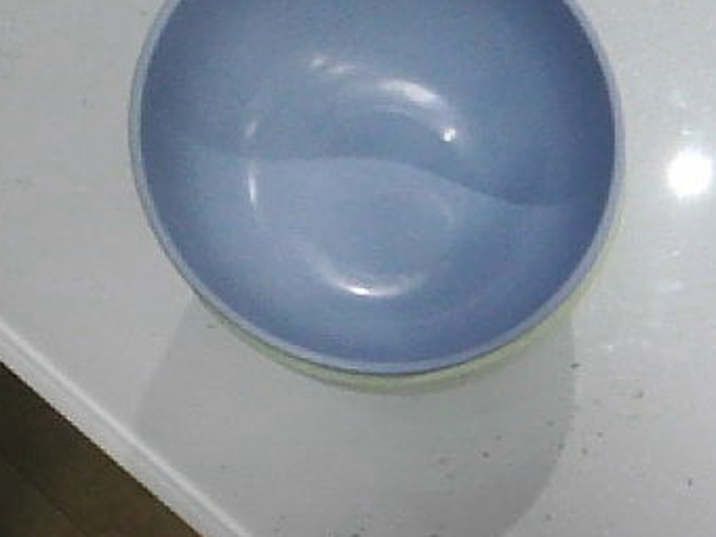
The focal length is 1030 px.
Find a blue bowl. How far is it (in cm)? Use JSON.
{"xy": [373, 104], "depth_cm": 34.3}
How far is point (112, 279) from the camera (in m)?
0.356
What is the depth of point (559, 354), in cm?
34.6
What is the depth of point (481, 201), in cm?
34.1
